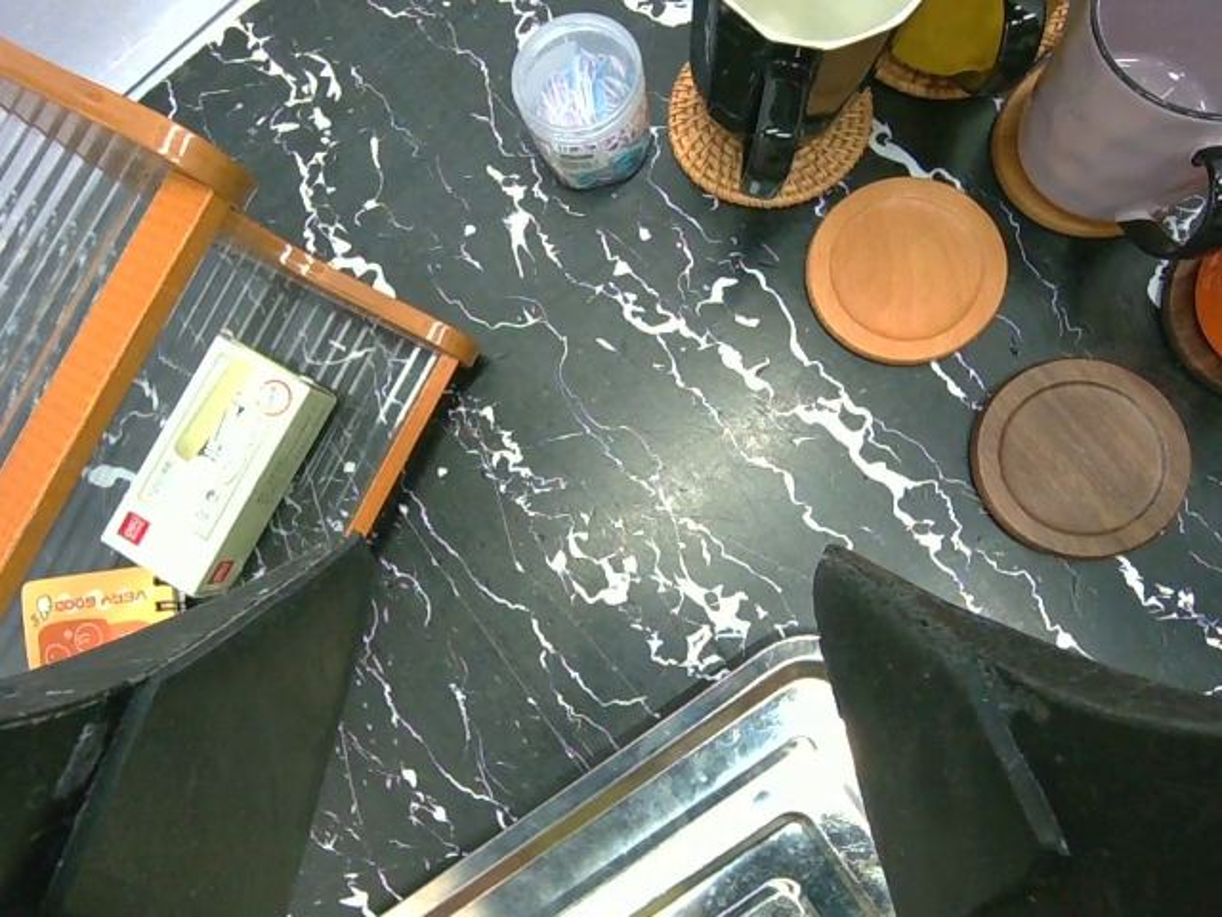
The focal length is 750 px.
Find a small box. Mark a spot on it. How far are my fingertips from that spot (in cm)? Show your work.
Where the fingertips would meet: at (587, 559), depth ≈ 14.9 cm
Small box: at (197, 507), depth ≈ 34.1 cm
Ahead = object depth - fingertip depth = 34.1 - 14.9 = 19.2 cm
Right of the fingertips ≈ -18.1 cm
Down from the fingertips ≈ 0.1 cm
Distance = √(ahead² + right² + down²) = √(19.2² + (-18.1)² + 0.1²) = 26.4 cm
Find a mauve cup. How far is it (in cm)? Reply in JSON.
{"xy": [1121, 123], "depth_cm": 27.3}
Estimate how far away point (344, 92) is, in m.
0.408
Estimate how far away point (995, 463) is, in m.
0.330
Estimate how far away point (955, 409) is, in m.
0.343
